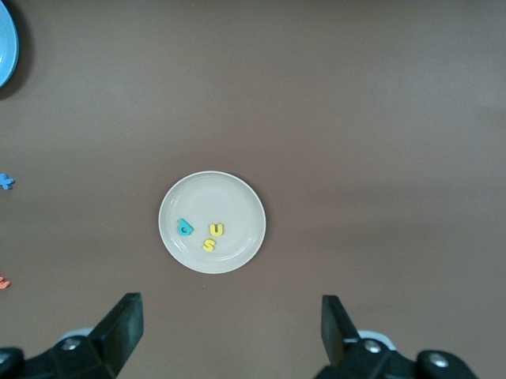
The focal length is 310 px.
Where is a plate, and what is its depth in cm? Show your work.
Position in the image: (211, 217)
Edge pixels: (159, 222), (265, 222)
Size in the image = 265 - 159 = 106 px
True size ≈ 19.7 cm
Depth = focal length × true size / size in the image = 310 × 19.7 / 106 = 57.6 cm
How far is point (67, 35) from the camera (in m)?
0.53
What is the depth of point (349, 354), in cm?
10.3
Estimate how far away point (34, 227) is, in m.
0.59
